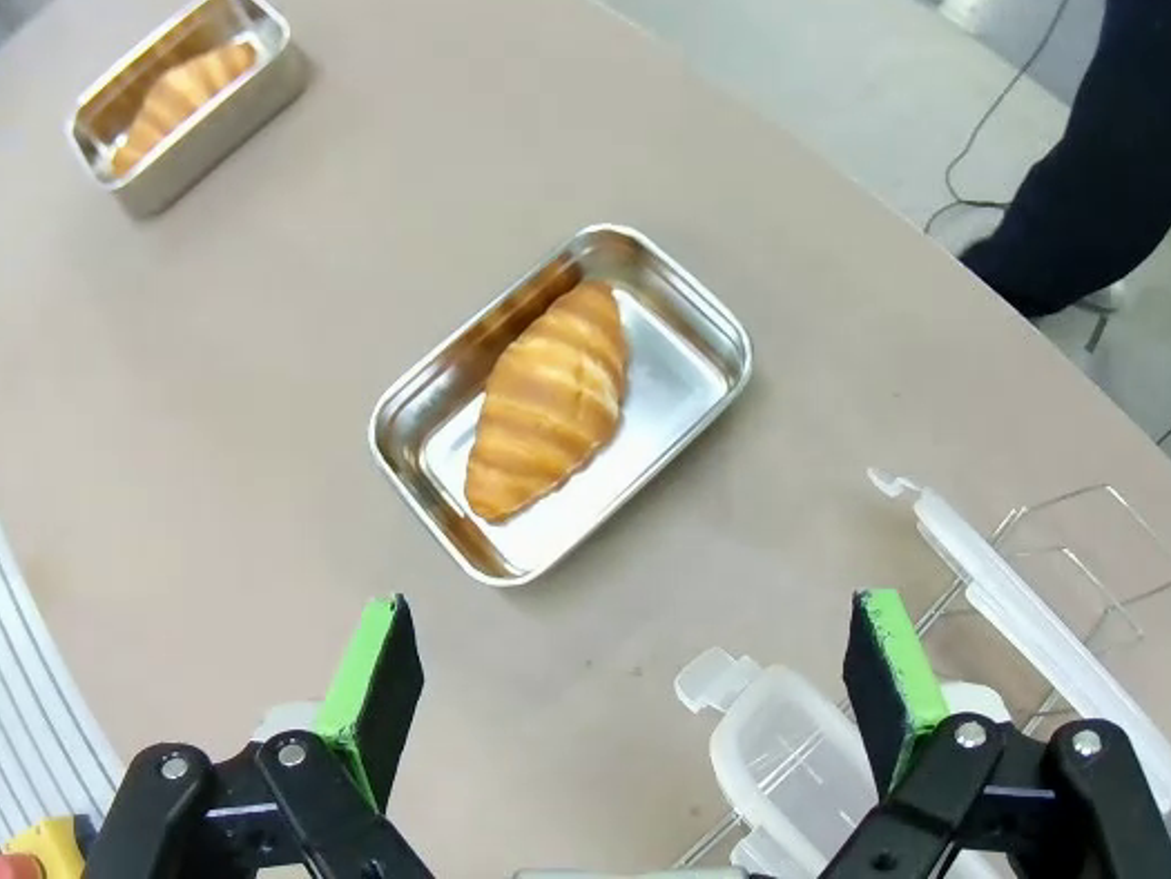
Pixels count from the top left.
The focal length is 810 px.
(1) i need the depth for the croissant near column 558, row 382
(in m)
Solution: I'd estimate 0.418m.
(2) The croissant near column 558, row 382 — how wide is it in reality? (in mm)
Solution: Around 71mm, I'd say.
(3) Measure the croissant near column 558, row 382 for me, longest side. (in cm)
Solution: Estimated 11.8cm.
